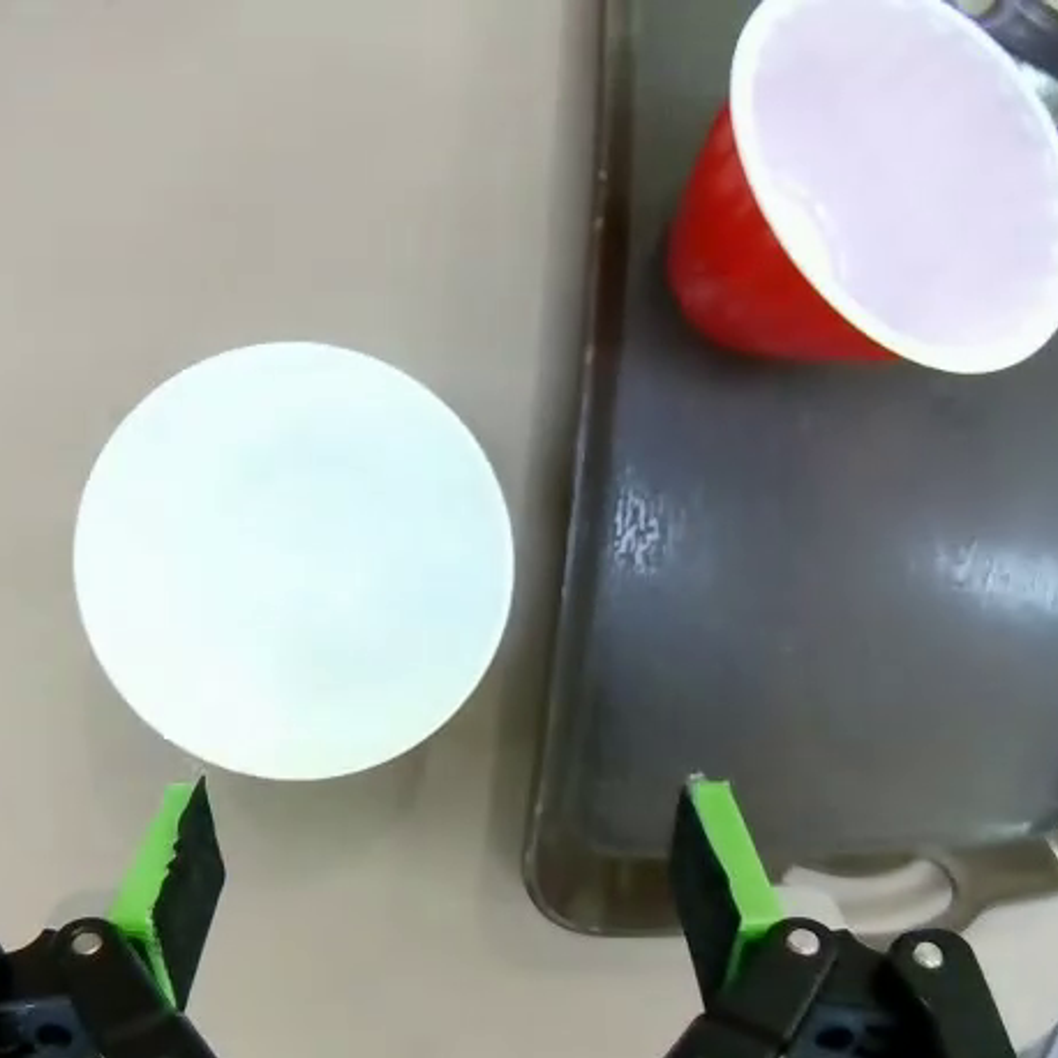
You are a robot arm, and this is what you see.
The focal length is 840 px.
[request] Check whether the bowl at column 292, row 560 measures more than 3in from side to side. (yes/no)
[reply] yes
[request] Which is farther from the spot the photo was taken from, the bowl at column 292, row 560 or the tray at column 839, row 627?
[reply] tray
